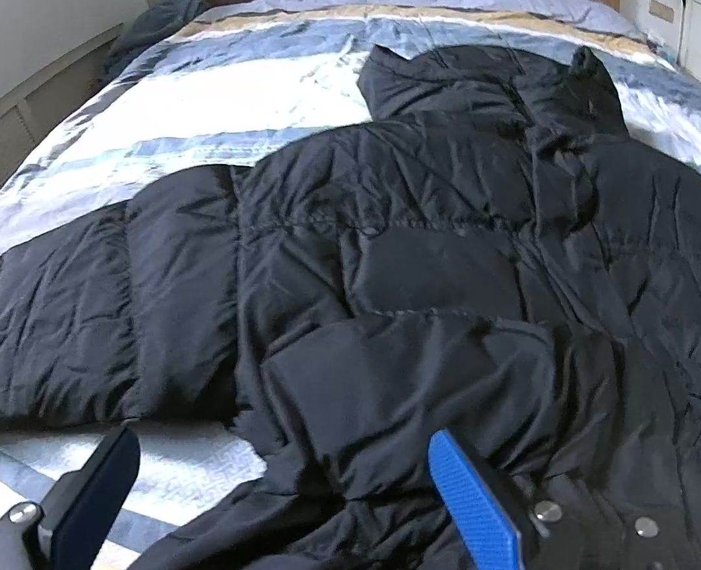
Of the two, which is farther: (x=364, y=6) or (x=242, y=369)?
(x=364, y=6)

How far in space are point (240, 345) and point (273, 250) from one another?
6.5cm

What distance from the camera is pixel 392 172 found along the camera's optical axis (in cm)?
28.1

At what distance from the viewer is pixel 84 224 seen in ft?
0.896

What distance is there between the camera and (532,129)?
12.24 inches

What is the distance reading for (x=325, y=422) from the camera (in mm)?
158

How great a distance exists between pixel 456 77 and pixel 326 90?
0.225 meters

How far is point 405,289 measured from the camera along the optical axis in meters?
0.221

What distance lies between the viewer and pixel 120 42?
122.5 cm

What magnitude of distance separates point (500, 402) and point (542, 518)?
0.092m

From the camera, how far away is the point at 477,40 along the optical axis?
2.347 feet

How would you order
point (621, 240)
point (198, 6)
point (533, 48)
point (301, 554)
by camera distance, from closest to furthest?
point (301, 554) < point (621, 240) < point (533, 48) < point (198, 6)

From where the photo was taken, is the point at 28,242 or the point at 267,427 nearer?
the point at 267,427

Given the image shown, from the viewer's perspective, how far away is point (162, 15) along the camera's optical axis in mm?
1168

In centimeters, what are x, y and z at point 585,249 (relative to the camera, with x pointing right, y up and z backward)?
(17.5, 2.9, -25.5)

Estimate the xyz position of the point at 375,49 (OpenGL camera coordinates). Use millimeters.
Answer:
(40, 275, -405)

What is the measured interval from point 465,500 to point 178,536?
125mm

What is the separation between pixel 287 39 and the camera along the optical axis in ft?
2.522

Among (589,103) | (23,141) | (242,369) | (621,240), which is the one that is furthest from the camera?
(23,141)

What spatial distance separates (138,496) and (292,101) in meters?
0.504

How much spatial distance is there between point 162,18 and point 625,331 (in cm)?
168.6

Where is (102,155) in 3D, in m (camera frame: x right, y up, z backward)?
(-0.353, 0.201, -0.475)

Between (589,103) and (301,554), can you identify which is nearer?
(301,554)
